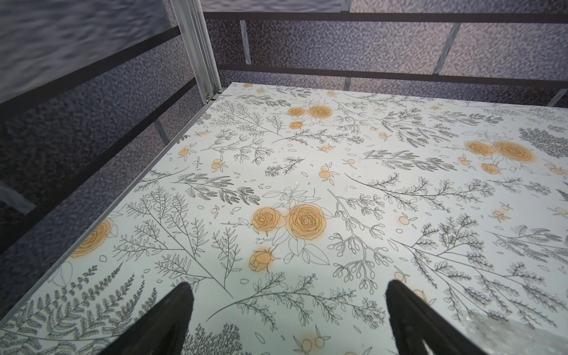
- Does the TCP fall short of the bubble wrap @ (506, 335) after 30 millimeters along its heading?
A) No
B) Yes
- A
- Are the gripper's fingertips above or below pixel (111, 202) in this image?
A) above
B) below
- B
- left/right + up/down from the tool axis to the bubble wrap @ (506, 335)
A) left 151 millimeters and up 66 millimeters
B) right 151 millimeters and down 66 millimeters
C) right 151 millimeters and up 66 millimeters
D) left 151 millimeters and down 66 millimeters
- B
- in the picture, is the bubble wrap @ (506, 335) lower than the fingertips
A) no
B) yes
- B
